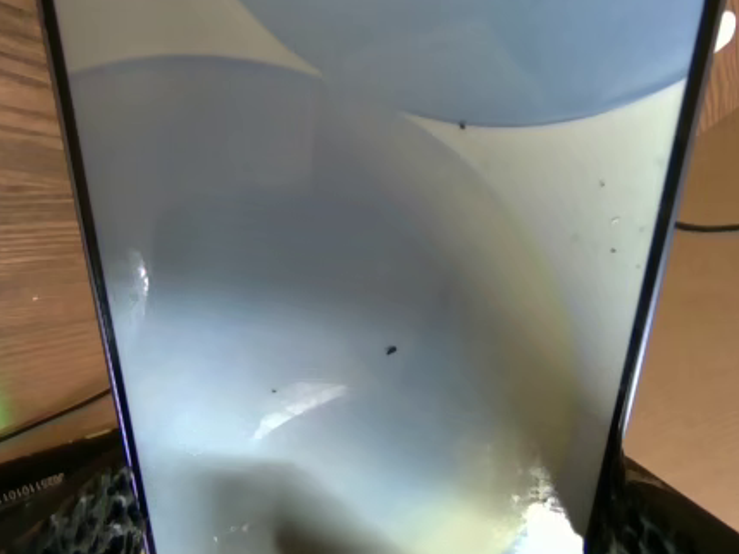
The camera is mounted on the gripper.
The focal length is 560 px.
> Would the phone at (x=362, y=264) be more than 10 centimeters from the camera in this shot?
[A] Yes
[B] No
B
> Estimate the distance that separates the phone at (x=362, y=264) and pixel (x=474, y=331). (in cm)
1.7 centimeters
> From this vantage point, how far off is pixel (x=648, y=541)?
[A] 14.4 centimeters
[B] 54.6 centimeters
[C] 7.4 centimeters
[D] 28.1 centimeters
C
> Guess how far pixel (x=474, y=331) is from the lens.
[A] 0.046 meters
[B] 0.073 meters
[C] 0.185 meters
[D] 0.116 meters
B
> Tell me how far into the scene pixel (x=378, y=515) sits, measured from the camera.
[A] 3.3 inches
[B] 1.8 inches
A
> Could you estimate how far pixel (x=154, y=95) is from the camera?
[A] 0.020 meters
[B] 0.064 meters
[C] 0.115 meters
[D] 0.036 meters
B
